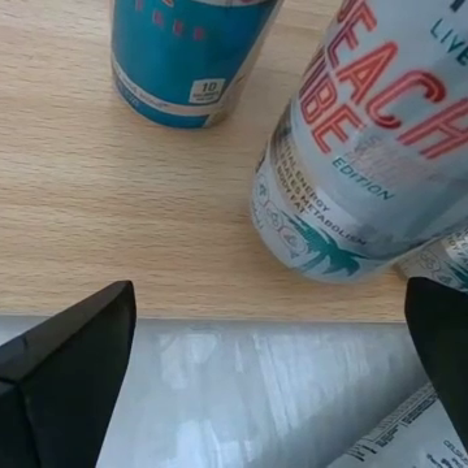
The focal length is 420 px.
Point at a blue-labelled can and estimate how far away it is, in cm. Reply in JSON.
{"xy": [186, 43], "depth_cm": 12.0}
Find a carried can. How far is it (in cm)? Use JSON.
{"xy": [460, 92], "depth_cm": 6.4}
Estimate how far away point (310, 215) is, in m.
0.11
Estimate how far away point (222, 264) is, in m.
0.15
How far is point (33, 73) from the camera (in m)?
0.16
